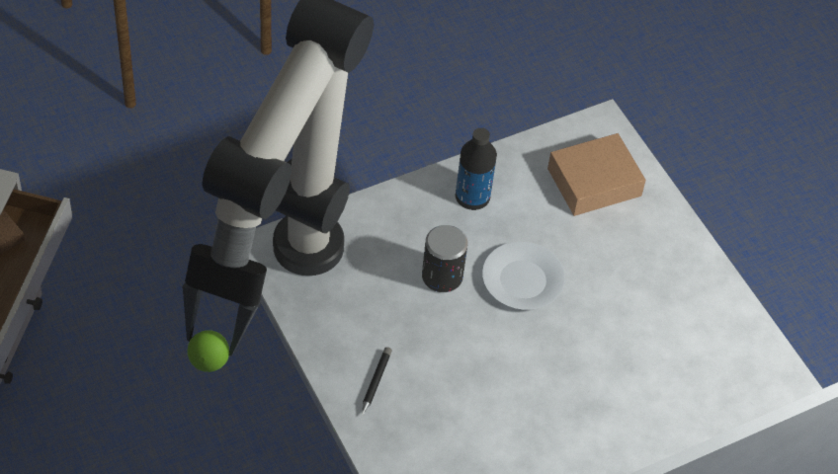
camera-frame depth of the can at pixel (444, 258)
3.09m
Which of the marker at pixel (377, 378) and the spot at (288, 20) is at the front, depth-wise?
the marker at pixel (377, 378)
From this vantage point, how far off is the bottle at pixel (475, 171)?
3.19m
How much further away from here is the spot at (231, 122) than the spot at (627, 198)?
1.12m
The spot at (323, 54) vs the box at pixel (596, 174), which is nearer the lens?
the spot at (323, 54)
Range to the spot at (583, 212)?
3.29m
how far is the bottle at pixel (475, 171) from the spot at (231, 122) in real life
1.38m
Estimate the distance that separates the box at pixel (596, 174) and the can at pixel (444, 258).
0.38m
